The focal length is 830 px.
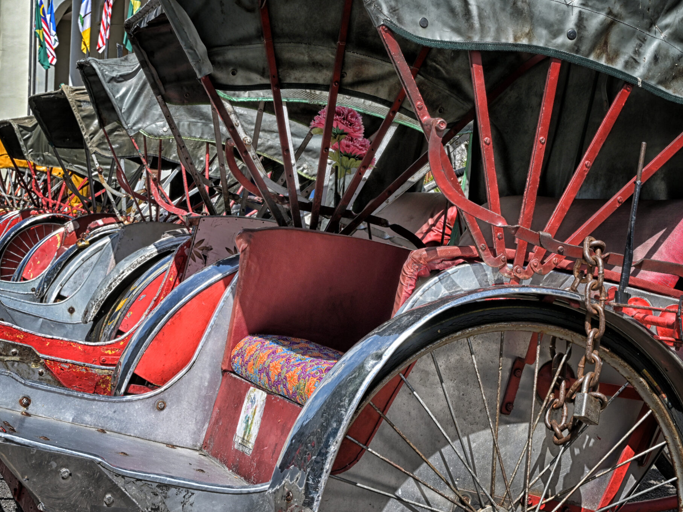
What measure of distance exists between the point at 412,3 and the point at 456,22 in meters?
0.13

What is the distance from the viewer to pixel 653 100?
2.90 metres

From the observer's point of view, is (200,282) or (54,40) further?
(54,40)

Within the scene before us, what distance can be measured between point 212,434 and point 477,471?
4.02 feet

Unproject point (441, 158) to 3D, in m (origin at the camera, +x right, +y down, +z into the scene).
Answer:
(0.27, -0.26, 2.24)

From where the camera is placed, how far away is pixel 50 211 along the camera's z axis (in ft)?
35.0

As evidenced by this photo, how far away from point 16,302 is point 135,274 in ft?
2.84

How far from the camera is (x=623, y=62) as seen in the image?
7.45ft

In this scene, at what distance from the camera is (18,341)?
4369 mm

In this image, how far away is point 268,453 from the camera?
2746 millimetres

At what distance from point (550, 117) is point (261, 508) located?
1310mm

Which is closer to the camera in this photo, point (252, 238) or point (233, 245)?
point (252, 238)

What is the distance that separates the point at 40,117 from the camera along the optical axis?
9428mm

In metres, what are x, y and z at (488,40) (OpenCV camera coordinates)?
(0.39, -0.57, 2.19)

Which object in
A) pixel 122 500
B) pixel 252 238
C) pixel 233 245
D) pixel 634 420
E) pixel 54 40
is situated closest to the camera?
pixel 122 500

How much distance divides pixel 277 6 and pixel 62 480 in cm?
216

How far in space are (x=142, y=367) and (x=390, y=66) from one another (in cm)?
166

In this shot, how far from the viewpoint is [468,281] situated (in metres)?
2.26

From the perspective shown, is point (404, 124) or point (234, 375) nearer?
point (234, 375)

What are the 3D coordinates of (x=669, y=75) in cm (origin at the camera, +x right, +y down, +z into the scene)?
(94, -52, 233)

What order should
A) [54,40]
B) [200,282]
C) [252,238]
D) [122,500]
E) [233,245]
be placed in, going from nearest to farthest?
[122,500] < [252,238] < [200,282] < [233,245] < [54,40]

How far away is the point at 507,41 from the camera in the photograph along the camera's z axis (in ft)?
7.23

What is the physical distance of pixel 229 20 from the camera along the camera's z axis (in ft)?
11.6
